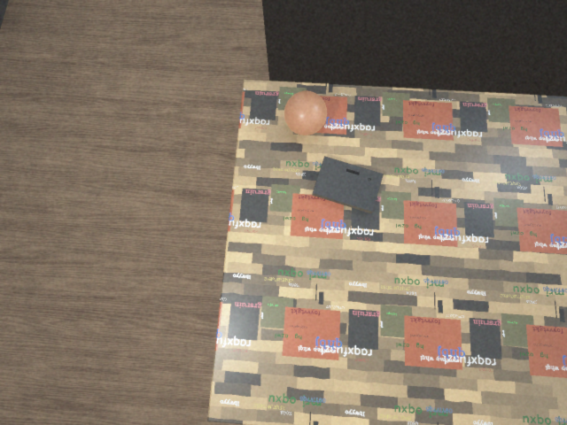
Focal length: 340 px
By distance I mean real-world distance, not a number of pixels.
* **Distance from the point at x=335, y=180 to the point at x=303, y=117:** 10.7 cm
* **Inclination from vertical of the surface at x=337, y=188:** 90 degrees
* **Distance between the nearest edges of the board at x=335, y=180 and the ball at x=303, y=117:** 3.9 cm
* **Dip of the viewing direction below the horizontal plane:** 77 degrees
